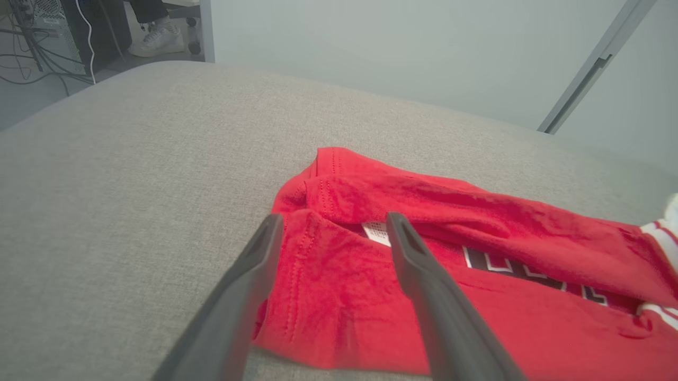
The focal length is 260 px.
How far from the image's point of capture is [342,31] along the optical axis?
0.631 meters

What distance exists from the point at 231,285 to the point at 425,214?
0.139 meters

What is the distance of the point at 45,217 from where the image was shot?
0.525 feet

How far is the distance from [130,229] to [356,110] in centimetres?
26.9

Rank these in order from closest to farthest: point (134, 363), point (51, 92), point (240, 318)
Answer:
point (240, 318)
point (134, 363)
point (51, 92)

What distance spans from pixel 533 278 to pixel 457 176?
4.35 inches

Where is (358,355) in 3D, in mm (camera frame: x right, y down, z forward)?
(11, 88, 133)

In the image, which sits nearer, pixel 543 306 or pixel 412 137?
pixel 543 306

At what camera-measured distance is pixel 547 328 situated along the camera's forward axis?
0.160m

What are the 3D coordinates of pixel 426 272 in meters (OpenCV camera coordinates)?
(0.025, 0.025, 0.073)

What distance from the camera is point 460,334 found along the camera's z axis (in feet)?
0.189

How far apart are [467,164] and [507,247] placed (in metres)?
0.123

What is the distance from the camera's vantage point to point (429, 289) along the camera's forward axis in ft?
0.228

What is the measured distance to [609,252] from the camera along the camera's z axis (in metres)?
0.185

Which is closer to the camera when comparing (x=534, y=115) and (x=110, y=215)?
(x=110, y=215)

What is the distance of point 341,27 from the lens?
626 mm

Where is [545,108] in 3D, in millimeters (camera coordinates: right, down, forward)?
(584, -210, 711)

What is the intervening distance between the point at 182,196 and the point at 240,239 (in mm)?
58

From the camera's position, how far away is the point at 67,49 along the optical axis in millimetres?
887

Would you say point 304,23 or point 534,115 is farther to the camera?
point 534,115

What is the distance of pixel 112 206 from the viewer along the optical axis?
0.572ft

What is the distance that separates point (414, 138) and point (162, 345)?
0.286m

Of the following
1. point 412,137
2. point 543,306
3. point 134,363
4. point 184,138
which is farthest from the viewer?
point 412,137
